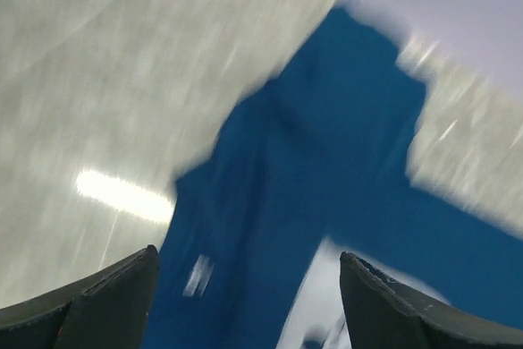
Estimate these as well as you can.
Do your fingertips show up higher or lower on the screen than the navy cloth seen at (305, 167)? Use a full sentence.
The fingertips are lower in the photo.
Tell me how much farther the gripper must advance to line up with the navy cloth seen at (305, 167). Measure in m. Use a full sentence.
For the fingertips to be even with the navy cloth seen at (305, 167), the arm must advance 0.192 m.
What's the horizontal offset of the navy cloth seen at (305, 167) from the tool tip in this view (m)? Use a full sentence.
With respect to the gripper tips, the lateral displacement of the navy cloth seen at (305, 167) is 0.049 m right.
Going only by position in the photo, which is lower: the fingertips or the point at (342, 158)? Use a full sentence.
The fingertips are lower in the photo.
